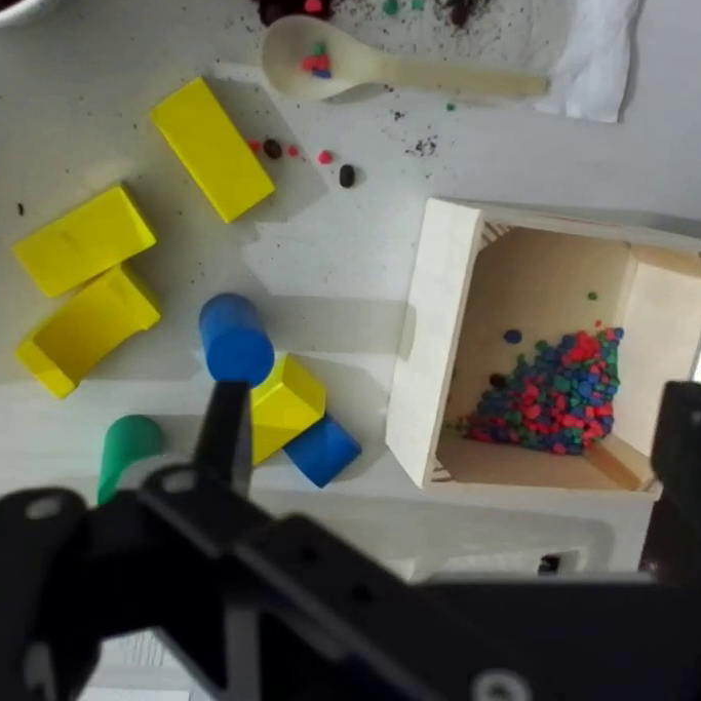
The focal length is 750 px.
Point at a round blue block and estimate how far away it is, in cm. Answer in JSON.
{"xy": [236, 348], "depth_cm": 32.0}
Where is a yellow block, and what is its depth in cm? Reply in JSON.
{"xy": [208, 145], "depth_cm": 33.9}
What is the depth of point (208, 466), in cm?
12.3
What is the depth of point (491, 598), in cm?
9.4
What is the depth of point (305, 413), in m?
0.38
